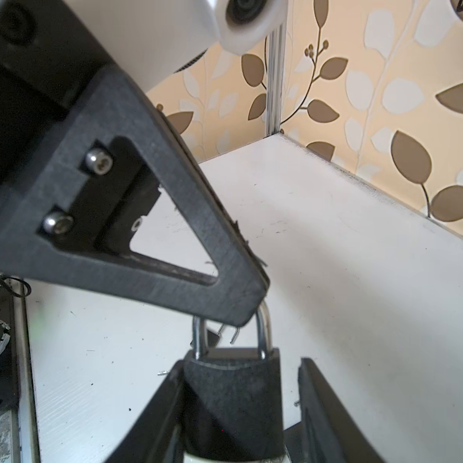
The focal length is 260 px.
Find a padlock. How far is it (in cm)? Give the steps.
Location: (232, 413)
Edges: (185, 385), (280, 380)
Span in the image = sqrt((280 - 185)^2 + (385 - 380)^2) = 95 px
Physical span: about 3.0 cm
Distance from the camera = focal length * physical span / span in the image = 260 * 3.0 / 95 = 8.2 cm
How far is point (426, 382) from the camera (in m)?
0.333
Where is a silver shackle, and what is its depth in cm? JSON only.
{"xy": [263, 312], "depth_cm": 8.5}
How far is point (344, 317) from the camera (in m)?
0.395
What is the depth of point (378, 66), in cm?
54.0
